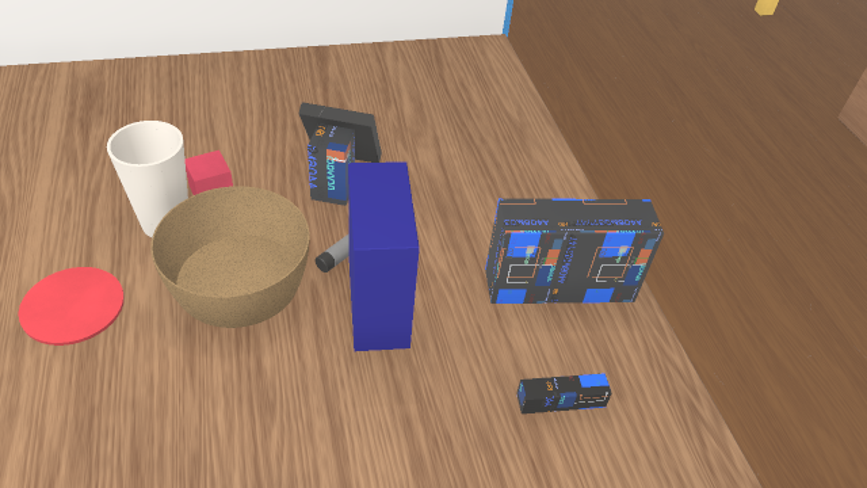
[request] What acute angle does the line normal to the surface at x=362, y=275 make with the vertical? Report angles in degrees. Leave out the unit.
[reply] 90
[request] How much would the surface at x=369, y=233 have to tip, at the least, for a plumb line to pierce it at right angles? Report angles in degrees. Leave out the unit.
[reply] 0
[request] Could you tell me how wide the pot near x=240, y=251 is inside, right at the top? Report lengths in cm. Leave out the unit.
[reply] 14.0
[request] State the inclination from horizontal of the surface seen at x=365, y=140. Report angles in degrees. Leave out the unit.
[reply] 62
